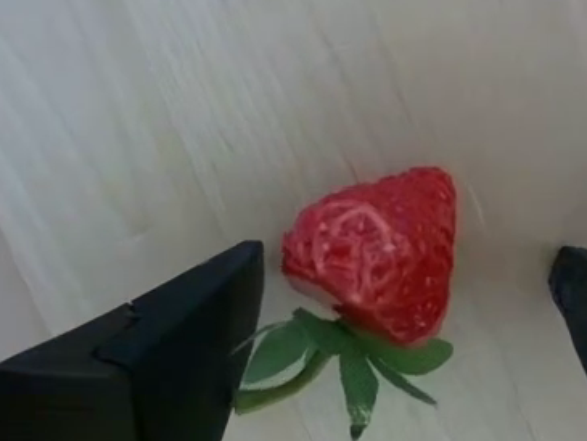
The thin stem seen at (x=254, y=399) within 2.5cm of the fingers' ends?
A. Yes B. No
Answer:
B
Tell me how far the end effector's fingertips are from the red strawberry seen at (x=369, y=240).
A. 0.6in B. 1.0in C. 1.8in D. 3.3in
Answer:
B
